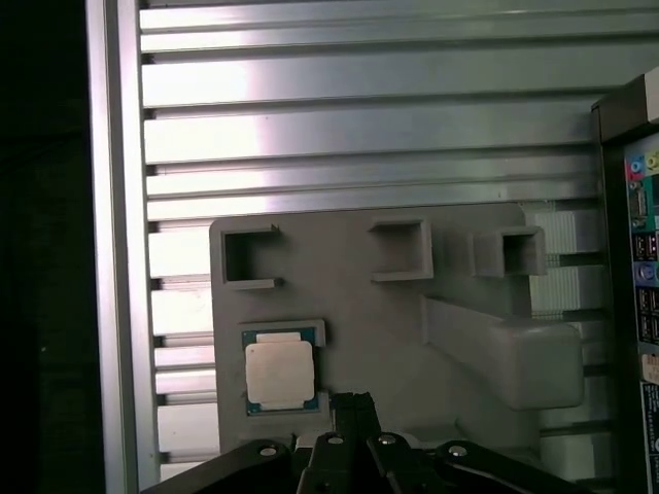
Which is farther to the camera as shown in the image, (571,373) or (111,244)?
(111,244)

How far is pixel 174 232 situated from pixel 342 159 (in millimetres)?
128

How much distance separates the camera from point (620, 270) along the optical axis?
10.65 inches

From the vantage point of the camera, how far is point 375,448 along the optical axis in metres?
0.108

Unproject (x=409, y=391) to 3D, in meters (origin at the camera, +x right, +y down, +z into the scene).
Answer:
(0.056, 0.095, 0.277)

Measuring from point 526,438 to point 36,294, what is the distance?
48.66 inches

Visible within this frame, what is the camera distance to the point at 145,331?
281 millimetres

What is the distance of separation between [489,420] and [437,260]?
11.5cm

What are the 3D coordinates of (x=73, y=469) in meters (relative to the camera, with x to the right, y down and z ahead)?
(-0.683, 0.589, 1.087)

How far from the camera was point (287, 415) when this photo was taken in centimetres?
26.2

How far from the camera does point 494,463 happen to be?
3.99 inches

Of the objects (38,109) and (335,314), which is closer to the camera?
(335,314)

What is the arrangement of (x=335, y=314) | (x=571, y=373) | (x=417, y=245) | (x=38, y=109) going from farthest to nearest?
(x=38, y=109), (x=335, y=314), (x=417, y=245), (x=571, y=373)

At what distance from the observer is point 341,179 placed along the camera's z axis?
0.288m

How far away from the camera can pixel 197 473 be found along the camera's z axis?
95mm

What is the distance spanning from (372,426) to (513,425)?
19.9 centimetres

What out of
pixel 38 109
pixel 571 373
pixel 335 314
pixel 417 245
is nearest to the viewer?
pixel 571 373

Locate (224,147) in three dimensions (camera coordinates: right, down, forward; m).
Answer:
(-0.072, -0.073, 0.286)

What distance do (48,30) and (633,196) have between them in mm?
1416

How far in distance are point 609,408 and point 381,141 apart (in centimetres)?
24.8

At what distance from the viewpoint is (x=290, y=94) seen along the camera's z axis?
28.8 cm

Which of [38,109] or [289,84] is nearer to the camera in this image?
[289,84]

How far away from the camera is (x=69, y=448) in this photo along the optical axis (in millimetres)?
1087
